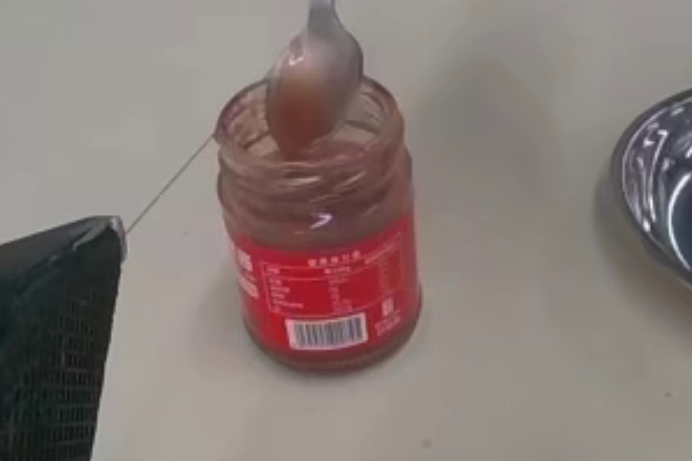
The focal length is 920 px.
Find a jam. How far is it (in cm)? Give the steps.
Location: (318, 230)
Edges: (228, 230), (412, 217)
Size in pixels = √((412 - 228)² + (230 - 217)²) = 184 px
Real size ≈ 5.3 cm
Distance from the camera = focal length × real size / size in pixels = 920 × 5.3 / 184 = 26.5 cm
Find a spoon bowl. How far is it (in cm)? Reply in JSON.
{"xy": [315, 82], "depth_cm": 24.6}
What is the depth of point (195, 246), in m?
0.339
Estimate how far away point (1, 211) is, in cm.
36.8
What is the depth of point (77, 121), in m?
0.421
